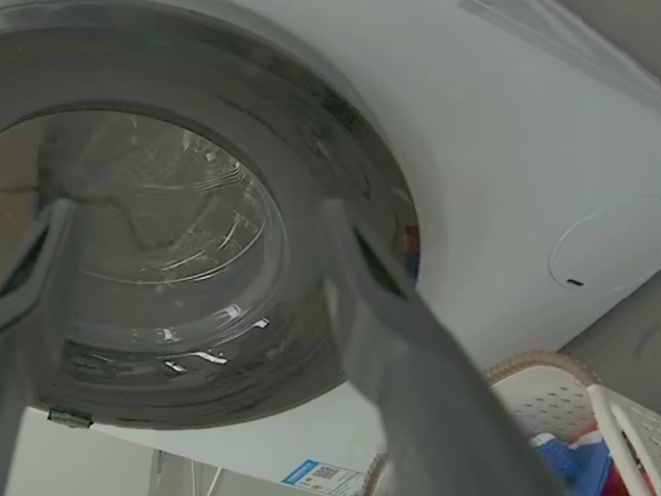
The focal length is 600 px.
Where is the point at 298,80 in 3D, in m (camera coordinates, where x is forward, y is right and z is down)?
(0.372, -0.020, -0.105)

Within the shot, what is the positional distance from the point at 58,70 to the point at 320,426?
0.521m

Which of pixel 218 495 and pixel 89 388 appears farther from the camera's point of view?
pixel 218 495

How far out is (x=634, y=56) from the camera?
0.762 m

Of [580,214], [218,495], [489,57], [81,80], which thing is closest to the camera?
[81,80]

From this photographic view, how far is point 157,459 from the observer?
1502 millimetres

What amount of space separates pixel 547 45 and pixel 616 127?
3.75 inches

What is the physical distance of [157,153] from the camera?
1.658 feet

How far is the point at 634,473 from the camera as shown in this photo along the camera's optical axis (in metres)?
0.424

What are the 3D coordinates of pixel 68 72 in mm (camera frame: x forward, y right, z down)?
(358, -169, -114)

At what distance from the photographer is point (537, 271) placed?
23.51 inches

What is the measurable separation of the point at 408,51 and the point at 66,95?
24.0cm

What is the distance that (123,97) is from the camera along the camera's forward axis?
0.384 meters

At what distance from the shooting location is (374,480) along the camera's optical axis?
2.176 ft

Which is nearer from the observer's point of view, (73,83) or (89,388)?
(73,83)

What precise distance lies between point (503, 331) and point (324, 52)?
358 millimetres

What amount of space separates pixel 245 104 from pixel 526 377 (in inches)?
13.68

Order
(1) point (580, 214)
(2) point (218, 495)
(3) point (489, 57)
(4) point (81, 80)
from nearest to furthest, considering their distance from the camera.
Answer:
1. (4) point (81, 80)
2. (3) point (489, 57)
3. (1) point (580, 214)
4. (2) point (218, 495)

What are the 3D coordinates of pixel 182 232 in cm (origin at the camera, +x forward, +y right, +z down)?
(57.5, -14.4, -1.5)

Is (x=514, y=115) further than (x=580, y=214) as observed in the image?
No

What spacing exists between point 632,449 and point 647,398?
0.189 metres

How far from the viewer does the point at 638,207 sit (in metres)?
0.562

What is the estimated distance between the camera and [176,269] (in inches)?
23.82
